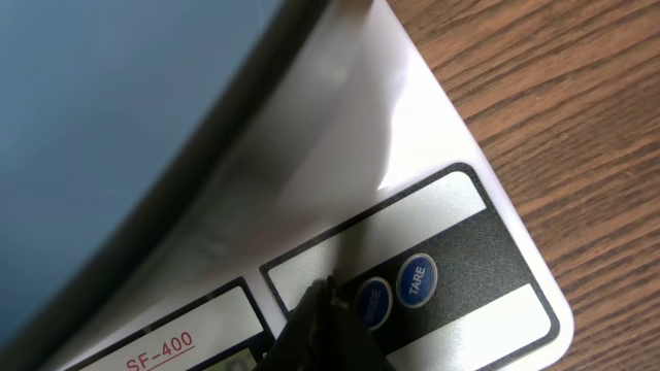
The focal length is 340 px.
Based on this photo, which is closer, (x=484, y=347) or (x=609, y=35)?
(x=484, y=347)

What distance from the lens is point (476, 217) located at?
3.73 inches

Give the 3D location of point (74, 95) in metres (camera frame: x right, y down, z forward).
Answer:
(-0.073, -0.026, 0.095)

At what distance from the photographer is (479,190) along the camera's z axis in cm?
9.5

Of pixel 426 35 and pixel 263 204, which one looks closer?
pixel 263 204

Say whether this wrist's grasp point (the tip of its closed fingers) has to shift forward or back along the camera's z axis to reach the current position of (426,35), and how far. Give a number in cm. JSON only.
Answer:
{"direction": "forward", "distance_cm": 3.0}

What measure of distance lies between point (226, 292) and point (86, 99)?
0.225 feet

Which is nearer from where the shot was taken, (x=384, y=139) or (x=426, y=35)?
(x=384, y=139)

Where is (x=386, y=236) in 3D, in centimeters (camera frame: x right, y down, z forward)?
(1.6, 1.5, 9.7)

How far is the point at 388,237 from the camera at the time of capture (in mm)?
97

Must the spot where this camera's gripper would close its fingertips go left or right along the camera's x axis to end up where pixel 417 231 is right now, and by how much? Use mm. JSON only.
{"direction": "right", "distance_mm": 26}

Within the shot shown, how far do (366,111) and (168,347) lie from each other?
0.310ft

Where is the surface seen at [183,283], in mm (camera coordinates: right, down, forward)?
(-46, 30, 103)

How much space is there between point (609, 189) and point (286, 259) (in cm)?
10.7

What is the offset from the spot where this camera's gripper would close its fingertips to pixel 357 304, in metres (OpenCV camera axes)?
(0.009, 0.001, 0.001)

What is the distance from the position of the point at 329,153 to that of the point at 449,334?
0.206 ft

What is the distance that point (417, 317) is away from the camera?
0.095m

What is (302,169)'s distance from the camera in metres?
0.104

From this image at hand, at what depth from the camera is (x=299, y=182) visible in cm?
10.3

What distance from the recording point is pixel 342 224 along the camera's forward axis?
0.326ft

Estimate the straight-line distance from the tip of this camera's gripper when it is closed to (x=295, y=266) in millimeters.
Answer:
14

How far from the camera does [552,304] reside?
0.092 m

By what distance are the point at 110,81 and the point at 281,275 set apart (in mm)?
74

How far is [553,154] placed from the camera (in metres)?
0.113

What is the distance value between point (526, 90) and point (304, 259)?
96 millimetres
